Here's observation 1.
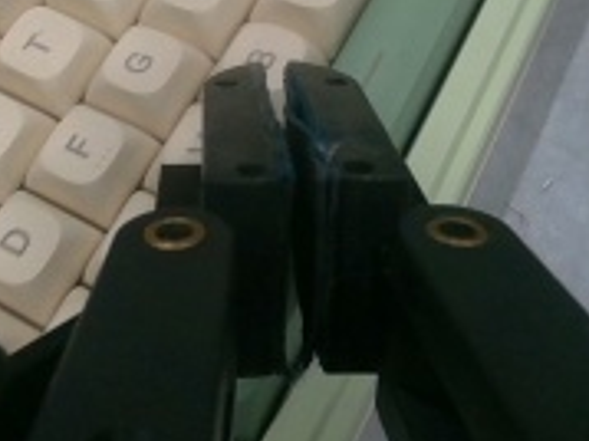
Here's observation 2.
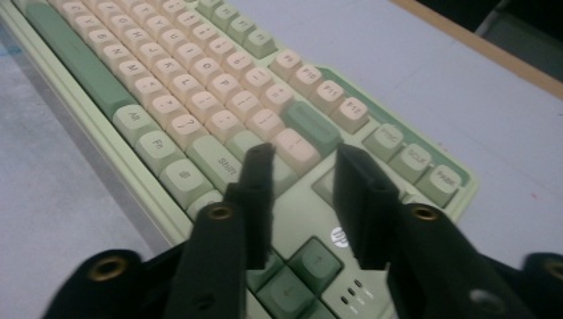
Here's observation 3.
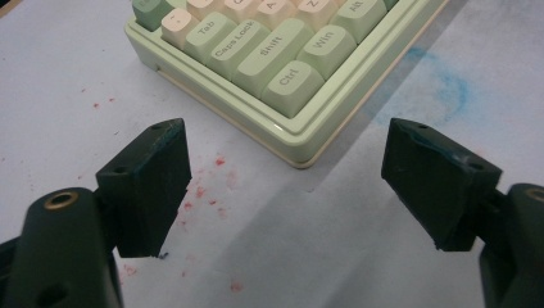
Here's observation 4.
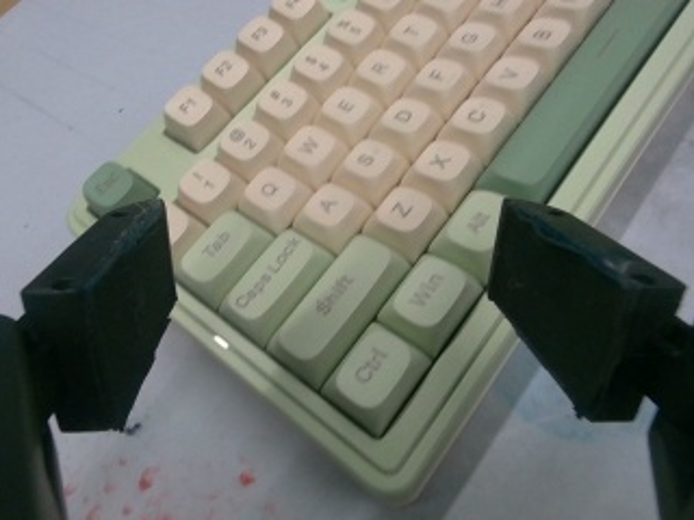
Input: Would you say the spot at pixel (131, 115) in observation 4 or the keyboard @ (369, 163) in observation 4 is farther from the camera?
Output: The spot at pixel (131, 115) in observation 4 lies farther out.
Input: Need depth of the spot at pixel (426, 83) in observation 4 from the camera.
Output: Depth: 149mm.
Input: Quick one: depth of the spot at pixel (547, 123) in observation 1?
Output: Estimated at 147mm.
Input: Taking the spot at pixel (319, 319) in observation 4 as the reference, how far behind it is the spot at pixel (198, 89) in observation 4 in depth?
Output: Around 40mm deeper.
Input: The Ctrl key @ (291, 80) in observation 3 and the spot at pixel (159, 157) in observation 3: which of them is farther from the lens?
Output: The Ctrl key @ (291, 80) in observation 3, it's more distant.
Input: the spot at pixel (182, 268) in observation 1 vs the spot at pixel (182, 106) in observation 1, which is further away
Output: The spot at pixel (182, 106) in observation 1 is deeper.
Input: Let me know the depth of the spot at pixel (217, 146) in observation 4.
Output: It's about 148mm away.
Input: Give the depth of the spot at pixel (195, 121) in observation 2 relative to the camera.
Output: I'd estimate 159mm.
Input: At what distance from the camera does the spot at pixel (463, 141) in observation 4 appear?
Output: I'd say 138mm.
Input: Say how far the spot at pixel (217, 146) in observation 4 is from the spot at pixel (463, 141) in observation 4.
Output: ~75mm
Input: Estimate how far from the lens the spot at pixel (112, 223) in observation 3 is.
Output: The spot at pixel (112, 223) in observation 3 sits about 71mm away.
